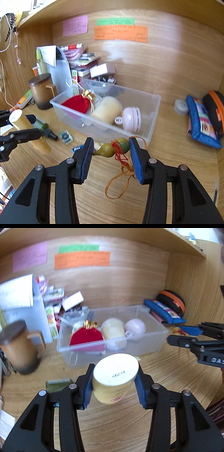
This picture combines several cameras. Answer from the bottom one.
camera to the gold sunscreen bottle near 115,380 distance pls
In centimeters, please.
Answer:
I'd estimate 8.0cm.
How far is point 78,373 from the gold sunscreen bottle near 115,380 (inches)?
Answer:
roughly 6.7in
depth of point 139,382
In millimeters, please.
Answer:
Somewhere near 86mm.
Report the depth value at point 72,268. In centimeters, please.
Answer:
Around 29.6cm.
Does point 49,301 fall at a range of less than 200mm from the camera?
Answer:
no
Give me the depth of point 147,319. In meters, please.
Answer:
0.311m, roughly.
